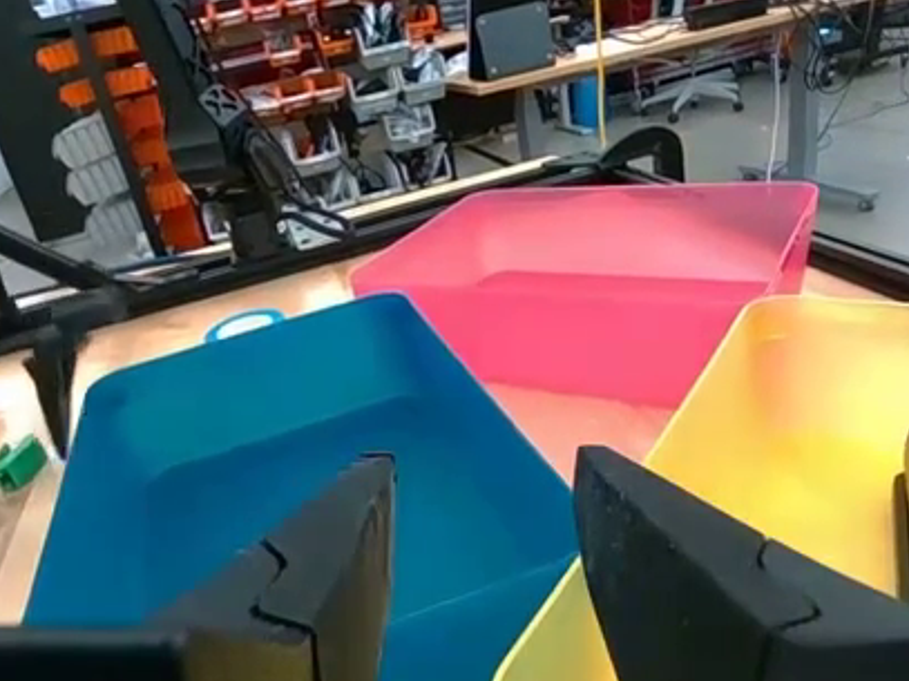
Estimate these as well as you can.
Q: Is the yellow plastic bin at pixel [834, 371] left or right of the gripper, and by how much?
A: right by 7.1 inches
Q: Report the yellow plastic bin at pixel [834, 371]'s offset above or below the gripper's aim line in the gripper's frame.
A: down by 2.6 inches
